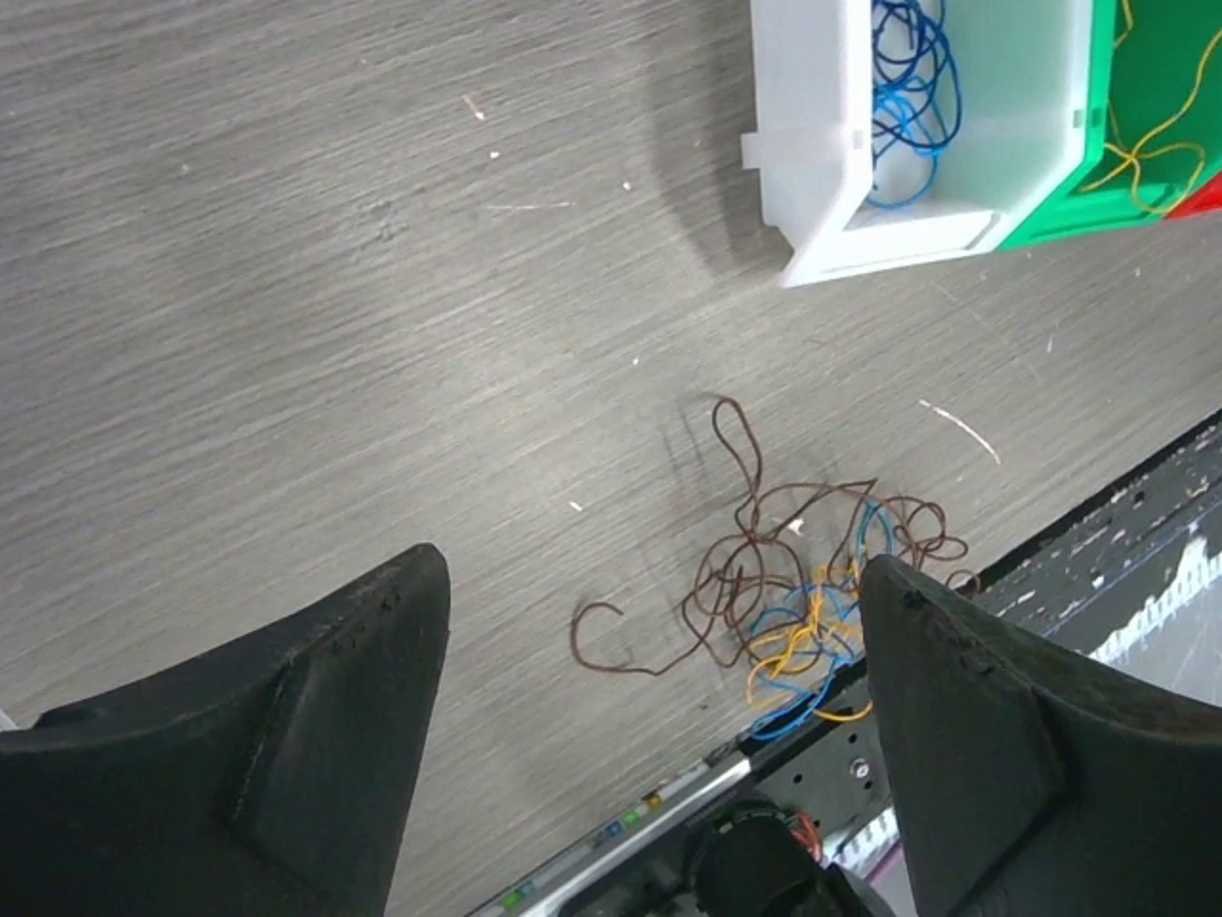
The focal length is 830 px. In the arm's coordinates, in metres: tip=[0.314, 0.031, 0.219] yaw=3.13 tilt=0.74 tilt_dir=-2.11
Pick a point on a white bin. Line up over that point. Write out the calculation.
White bin: at (1020, 39)
Where the gripper would land: (441, 392)
Gap right in the image ~ 0.246 m
Gap up in the image ~ 0.145 m
Image right, in the arm's axes = (cos(yaw), sin(yaw)) = (cos(3.13), sin(3.13)) = (-1.000, 0.012)
Image up, in the arm's axes = (-sin(yaw), cos(yaw)) = (-0.012, -1.000)
Move = gap right * image right + gap up * image up = 0.246 * (-1.000, 0.012) + 0.145 * (-0.012, -1.000) = (-0.248, -0.142) m
Target = tip + move = (0.314, 0.031) + (-0.248, -0.142) = (0.066, -0.111) m
Length of the move = sqrt((-0.248)**2 + (-0.142)**2) = 0.286 m
Lined up to begin with (within 0.02 m)? 0.286 >= 0.02, so no
